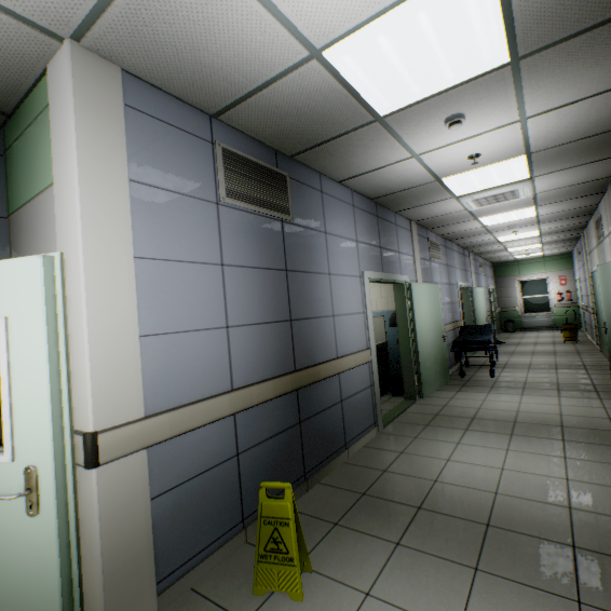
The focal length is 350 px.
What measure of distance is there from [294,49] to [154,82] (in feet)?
3.12

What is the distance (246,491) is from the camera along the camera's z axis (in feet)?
8.84

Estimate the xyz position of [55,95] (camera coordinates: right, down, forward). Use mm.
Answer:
(-1457, -1224, 1964)

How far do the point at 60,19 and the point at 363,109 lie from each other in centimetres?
204

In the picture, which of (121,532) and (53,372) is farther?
(121,532)

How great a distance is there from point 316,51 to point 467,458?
3933 mm

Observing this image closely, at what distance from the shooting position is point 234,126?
2.87 meters

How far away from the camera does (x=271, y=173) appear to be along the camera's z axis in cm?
328

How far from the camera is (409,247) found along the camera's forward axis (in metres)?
6.56

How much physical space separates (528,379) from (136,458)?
7296mm

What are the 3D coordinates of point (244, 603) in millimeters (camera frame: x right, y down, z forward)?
(-361, 1755, 2062)

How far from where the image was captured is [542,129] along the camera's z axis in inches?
136

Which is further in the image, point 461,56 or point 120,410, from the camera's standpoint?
point 461,56

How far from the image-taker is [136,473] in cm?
198

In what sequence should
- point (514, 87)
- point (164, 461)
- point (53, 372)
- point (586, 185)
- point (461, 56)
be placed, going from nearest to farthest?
1. point (53, 372)
2. point (164, 461)
3. point (461, 56)
4. point (514, 87)
5. point (586, 185)

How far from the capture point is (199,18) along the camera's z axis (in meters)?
1.81

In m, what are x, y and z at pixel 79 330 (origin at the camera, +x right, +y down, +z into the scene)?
(-1.23, 0.14, 1.86)

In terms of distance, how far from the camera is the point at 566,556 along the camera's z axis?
224 centimetres

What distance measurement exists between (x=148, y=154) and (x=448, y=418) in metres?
4.90

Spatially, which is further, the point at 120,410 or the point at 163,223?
the point at 163,223

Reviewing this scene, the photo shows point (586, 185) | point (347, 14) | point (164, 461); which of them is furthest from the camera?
point (586, 185)

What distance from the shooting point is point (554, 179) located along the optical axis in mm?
5050

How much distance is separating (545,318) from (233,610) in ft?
57.2
